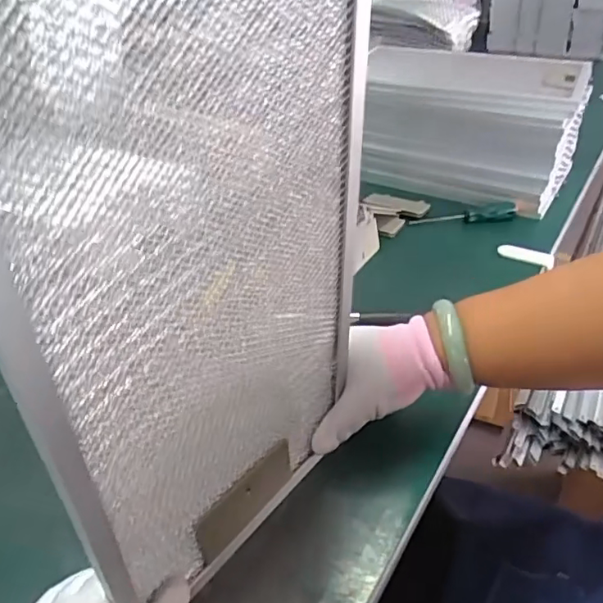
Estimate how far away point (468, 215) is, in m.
0.702
